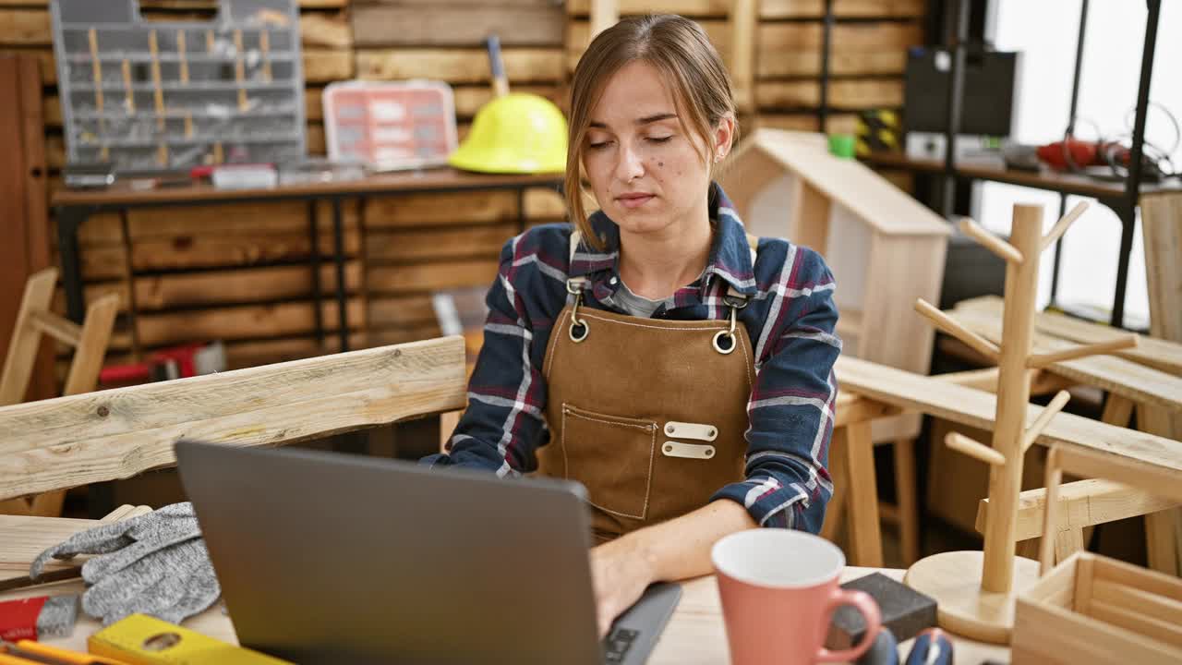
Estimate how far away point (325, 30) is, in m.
3.90
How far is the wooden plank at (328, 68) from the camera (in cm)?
393.4
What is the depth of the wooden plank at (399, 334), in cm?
424.6
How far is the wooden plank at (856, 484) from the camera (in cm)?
219.7
